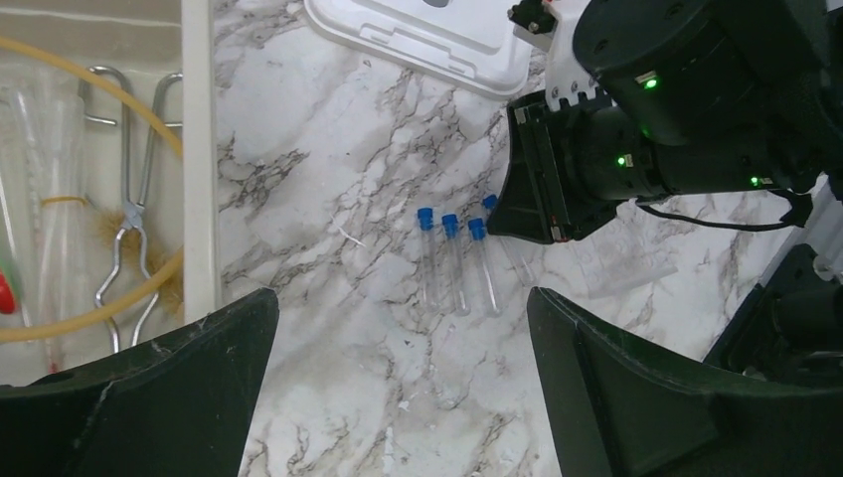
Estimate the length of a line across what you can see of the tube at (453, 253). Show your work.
Real span ≈ 8.3 cm
Edges: (448, 215), (463, 315)
Span in the image = sqrt((463 - 448)^2 + (315 - 215)^2) = 101 px
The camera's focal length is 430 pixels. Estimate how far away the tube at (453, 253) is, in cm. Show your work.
Distance = focal length * real span / span in the image = 430 * 8.3 / 101 = 35.3 cm
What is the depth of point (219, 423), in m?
0.105
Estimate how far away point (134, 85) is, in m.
0.313
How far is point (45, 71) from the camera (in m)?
0.293
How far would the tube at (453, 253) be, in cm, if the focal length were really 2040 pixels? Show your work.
Distance = focal length * real span / span in the image = 2040 * 8.3 / 101 = 167.6 cm
